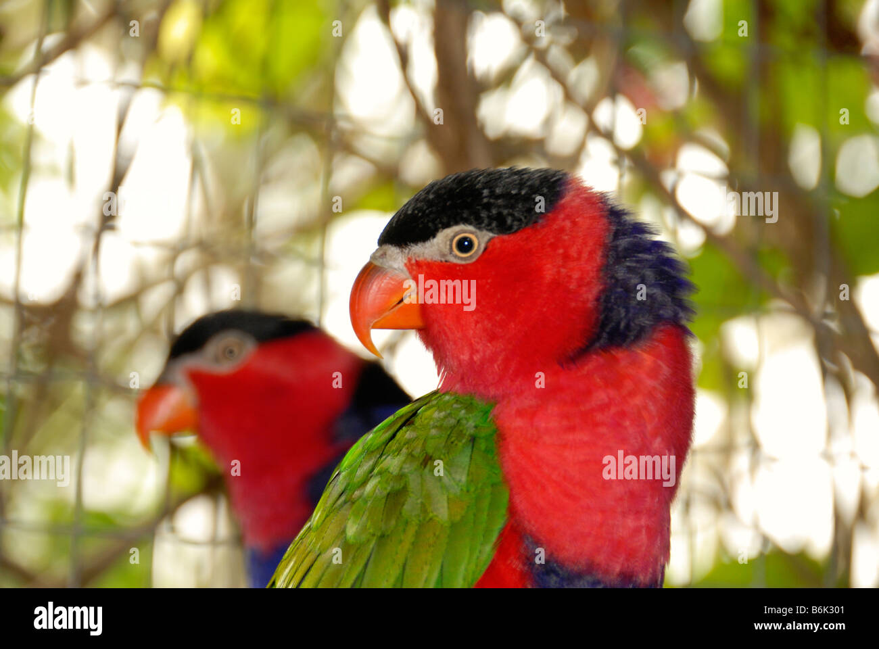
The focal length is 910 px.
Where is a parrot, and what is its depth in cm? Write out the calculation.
Position in the image: (515, 396)
Edges: (448, 585), (585, 184)
Apparent size = √((585 − 448)² + (585 − 184)²) = 424 px
Actual size ≈ 6.8 cm
Depth = focal length × actual size ÷ apparent size = 910 × 6.8 ÷ 424 = 14.6 cm
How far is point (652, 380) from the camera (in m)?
0.144
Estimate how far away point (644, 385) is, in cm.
14.3
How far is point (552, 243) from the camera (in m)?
0.150
